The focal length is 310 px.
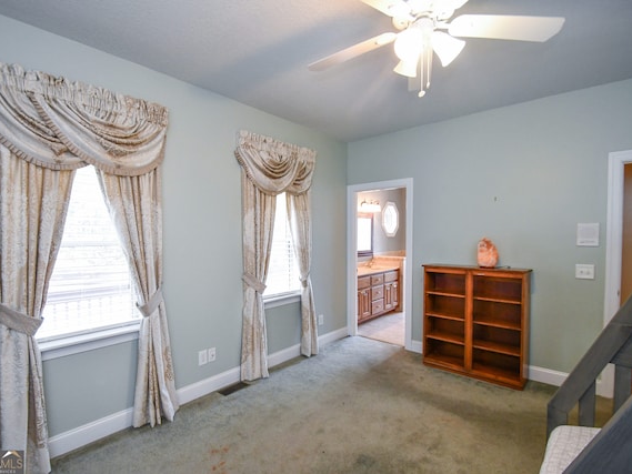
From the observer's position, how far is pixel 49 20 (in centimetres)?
181

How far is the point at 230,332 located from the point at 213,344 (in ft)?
0.62

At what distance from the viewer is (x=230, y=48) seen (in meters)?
2.11

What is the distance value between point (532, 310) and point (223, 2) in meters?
3.52

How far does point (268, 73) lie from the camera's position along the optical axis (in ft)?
8.02

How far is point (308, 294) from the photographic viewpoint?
11.9ft

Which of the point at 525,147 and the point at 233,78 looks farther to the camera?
the point at 525,147

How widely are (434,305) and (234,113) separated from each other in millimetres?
2947

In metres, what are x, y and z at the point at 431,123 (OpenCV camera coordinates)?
(1.31, -1.29, 3.61)

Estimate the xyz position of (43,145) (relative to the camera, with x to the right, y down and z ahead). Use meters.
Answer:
(-1.62, -0.54, 1.82)

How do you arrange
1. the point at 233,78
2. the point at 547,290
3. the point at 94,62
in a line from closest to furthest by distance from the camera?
1. the point at 94,62
2. the point at 233,78
3. the point at 547,290

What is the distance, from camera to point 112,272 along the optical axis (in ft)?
7.35

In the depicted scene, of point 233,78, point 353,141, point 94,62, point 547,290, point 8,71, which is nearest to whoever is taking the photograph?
point 8,71

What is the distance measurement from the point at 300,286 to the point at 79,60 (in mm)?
2760

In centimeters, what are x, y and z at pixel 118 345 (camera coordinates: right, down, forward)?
(-142, 78, 221)

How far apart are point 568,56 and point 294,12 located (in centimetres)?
194

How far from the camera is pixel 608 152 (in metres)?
2.71

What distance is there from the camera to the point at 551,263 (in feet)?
9.75

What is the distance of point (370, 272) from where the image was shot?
5039 millimetres

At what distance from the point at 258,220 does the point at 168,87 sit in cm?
134

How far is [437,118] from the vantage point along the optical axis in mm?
3442

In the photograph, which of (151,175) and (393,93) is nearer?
(151,175)

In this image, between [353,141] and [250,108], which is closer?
[250,108]
